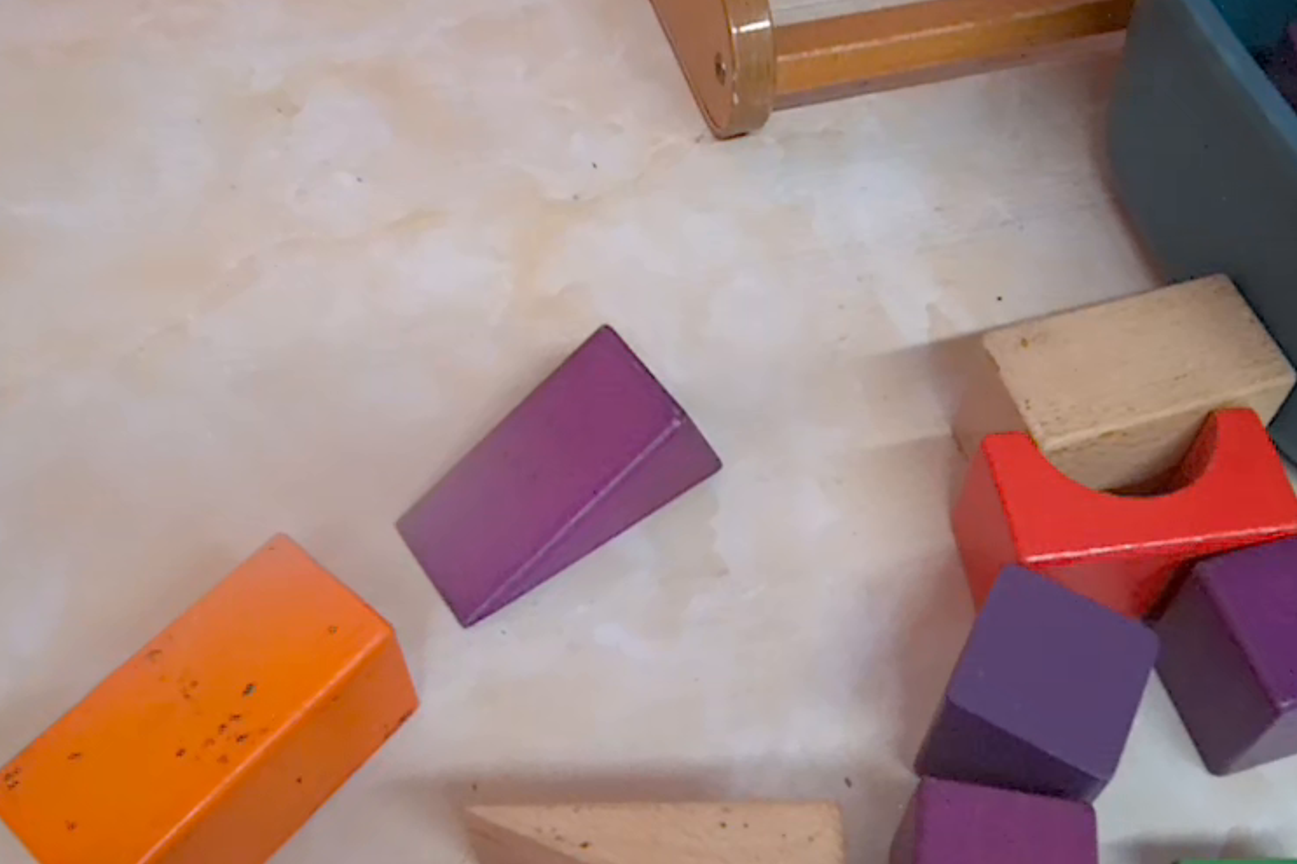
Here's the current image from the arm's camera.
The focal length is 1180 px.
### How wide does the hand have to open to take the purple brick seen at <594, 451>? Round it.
Just about 0.03 metres.

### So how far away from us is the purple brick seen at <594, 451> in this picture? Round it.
It's 0.23 metres away.

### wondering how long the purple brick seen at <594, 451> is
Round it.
Around 0.06 metres, longest side.

